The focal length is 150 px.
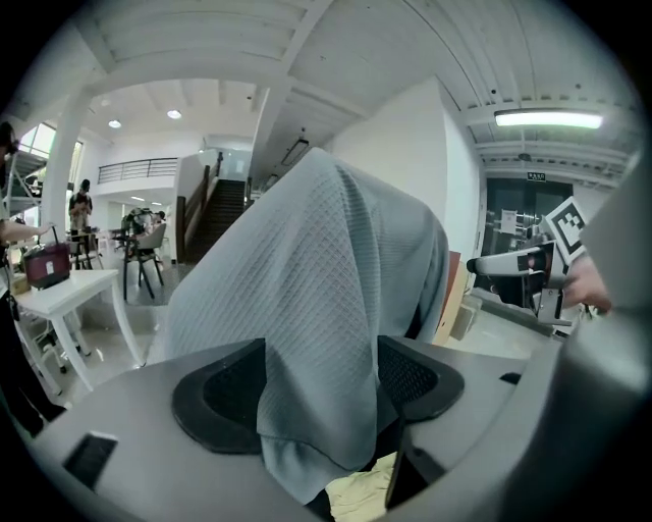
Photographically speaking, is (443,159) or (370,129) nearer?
(443,159)

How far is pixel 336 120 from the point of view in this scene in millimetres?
1968

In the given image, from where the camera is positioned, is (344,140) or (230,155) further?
(230,155)

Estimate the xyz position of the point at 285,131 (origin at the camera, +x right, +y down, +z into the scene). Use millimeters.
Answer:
(-725, -2461, 2302)

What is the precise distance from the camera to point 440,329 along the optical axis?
112.1cm

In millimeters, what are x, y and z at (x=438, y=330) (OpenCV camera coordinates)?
(986, 588, 1095)

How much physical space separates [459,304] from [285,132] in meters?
3.780

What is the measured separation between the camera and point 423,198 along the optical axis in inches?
47.76

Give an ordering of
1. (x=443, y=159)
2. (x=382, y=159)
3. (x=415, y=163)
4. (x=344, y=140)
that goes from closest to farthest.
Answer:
(x=443, y=159) → (x=415, y=163) → (x=382, y=159) → (x=344, y=140)

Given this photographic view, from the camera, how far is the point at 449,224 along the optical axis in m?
1.134

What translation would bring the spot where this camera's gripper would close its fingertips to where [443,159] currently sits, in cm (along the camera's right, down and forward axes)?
(102.0, -95.1, 87.5)

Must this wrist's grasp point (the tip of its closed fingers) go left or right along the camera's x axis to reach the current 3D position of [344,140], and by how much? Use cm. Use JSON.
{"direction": "right", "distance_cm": 32.1}

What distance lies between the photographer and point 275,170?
170.84 inches

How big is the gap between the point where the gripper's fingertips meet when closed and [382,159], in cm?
204.8

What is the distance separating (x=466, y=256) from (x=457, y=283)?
0.917m

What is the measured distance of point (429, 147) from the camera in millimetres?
1067

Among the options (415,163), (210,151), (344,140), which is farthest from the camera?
(210,151)

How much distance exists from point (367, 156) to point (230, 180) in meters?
6.317

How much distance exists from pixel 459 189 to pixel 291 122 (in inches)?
105.90

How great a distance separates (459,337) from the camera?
1390 mm

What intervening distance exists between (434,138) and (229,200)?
5.713m

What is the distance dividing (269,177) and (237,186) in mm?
1932

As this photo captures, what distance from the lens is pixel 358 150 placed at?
188.7cm

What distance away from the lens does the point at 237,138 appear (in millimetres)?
5157

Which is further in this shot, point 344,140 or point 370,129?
point 344,140

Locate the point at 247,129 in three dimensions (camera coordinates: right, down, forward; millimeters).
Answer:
(-3134, -5383, 4667)
